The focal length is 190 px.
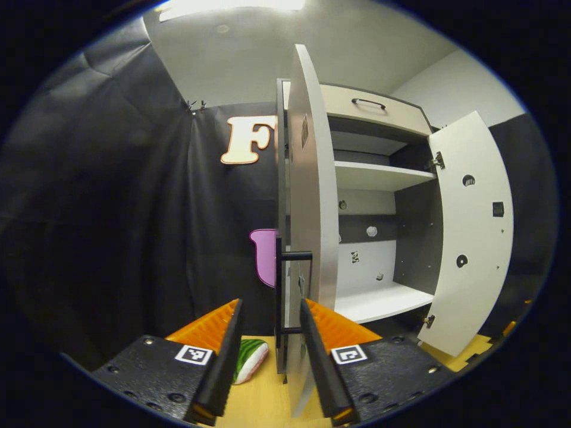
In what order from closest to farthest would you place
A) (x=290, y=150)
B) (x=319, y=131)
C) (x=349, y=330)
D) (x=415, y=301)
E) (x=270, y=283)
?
(x=349, y=330)
(x=319, y=131)
(x=290, y=150)
(x=415, y=301)
(x=270, y=283)

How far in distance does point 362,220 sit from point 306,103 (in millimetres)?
615

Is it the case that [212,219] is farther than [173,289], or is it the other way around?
[212,219]

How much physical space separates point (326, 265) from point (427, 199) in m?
0.592

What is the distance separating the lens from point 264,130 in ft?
2.595

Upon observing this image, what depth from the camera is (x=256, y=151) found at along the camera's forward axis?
792mm

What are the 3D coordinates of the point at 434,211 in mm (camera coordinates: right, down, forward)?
(483, -12, 476)

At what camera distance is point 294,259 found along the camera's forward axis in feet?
0.536

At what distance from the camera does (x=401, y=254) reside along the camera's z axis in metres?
0.662

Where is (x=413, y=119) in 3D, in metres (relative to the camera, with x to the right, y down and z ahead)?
(0.424, -0.348, 0.439)

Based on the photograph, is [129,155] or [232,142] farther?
[232,142]

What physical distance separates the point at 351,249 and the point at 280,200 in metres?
0.458

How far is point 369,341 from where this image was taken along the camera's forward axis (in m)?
0.069

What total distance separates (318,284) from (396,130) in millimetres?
568

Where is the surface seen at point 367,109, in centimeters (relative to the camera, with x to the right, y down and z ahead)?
(23.8, -33.6, 42.7)

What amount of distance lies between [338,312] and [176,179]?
807 mm

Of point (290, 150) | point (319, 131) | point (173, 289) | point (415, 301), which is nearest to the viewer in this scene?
point (319, 131)

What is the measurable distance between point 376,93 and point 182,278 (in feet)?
3.545

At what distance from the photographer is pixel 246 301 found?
2.517 feet

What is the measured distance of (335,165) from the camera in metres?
0.401

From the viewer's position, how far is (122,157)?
33.3cm

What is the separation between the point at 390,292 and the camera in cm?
56.9

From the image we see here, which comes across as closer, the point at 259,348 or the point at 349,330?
the point at 349,330
